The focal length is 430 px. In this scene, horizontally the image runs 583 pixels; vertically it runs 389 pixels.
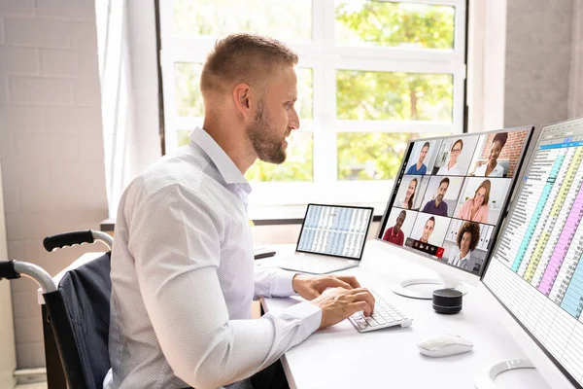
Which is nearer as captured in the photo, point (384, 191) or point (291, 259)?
point (291, 259)

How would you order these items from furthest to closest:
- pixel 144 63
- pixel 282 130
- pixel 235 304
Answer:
pixel 144 63 > pixel 282 130 > pixel 235 304

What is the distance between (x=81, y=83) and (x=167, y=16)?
0.66 m

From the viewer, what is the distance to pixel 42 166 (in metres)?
1.88

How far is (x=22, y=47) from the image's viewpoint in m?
1.84

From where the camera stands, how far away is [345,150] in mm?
2531

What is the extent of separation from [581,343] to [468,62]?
7.73 feet

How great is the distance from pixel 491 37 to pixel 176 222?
7.46 feet

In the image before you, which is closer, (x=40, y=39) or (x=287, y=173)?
(x=40, y=39)

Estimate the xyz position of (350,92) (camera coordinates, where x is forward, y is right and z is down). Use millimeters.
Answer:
(2494, 342, -590)

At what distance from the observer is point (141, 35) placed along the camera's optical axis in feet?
7.38

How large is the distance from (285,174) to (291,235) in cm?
48

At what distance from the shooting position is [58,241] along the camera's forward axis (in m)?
1.08

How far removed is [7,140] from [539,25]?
2642 millimetres

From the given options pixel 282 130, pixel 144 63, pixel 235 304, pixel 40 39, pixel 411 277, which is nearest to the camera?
pixel 235 304

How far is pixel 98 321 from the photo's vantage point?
924 mm

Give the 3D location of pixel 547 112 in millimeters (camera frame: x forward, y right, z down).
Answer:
(2307, 1376, -441)

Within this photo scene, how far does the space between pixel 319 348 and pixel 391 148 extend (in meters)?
1.95

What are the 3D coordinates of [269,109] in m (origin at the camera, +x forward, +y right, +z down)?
(1.03, -0.05, -0.20)

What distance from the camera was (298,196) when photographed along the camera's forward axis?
250cm

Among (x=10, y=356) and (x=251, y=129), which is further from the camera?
(x=10, y=356)

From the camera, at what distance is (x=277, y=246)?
1.77m

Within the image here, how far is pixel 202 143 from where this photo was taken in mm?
987
